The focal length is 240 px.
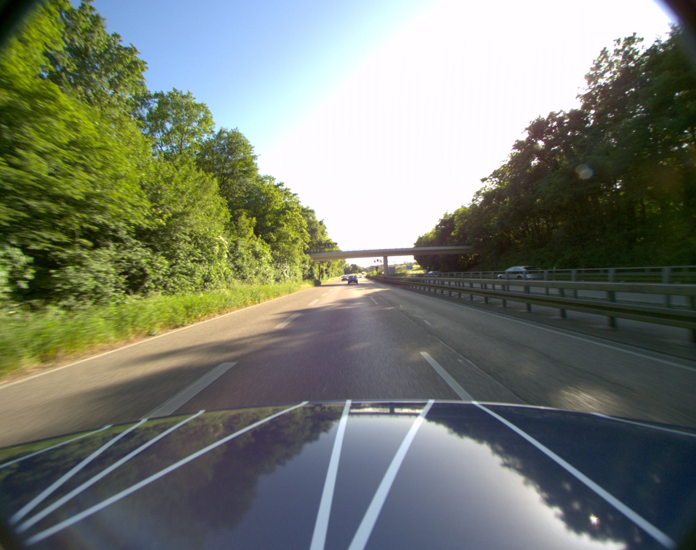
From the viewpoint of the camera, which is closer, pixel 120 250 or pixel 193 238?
pixel 120 250

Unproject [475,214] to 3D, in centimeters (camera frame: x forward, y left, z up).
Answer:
(3660, -1887, 944)

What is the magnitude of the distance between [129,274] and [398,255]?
147 feet

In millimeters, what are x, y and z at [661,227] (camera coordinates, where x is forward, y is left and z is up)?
(21599, -27551, 4456)

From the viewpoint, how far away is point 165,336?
7392mm

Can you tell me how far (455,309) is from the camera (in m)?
10.8

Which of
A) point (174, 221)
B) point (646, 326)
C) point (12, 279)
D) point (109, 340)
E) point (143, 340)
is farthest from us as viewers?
point (174, 221)

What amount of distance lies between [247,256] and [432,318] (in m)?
16.9

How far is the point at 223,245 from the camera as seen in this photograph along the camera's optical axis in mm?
14928

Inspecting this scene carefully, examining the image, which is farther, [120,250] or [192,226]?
[192,226]

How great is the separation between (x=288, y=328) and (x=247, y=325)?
5.88ft

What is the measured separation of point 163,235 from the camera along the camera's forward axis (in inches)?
467

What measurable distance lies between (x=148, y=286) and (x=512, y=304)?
14233mm

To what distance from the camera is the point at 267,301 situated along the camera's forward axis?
16.5m

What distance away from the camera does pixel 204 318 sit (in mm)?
9269

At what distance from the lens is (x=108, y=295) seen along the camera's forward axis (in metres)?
8.64

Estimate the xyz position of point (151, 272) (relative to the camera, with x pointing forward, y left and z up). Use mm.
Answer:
(10630, 8627, 240)

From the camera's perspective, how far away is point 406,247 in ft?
159

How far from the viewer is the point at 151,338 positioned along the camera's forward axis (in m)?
6.88

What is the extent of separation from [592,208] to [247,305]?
1146 inches

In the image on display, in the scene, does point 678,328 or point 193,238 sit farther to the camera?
point 193,238

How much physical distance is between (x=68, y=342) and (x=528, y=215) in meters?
37.7

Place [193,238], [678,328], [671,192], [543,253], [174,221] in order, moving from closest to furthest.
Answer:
1. [678,328]
2. [174,221]
3. [193,238]
4. [671,192]
5. [543,253]
